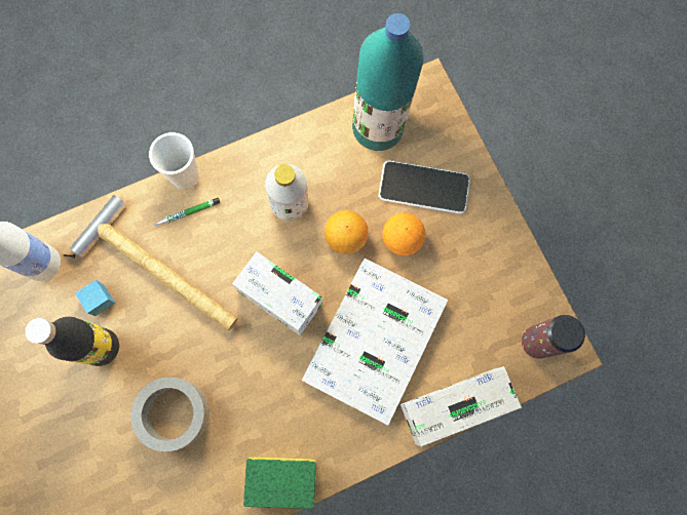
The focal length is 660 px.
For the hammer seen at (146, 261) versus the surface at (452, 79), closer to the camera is the hammer seen at (146, 261).
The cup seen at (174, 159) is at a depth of 1.071 m.
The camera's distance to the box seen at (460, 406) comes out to 0.966 m.
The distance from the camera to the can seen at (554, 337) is 0.920 m.
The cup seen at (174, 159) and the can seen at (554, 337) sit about 0.648 m from each other.
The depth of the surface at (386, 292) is 1.042 m.
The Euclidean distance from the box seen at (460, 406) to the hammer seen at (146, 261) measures 0.532 m.
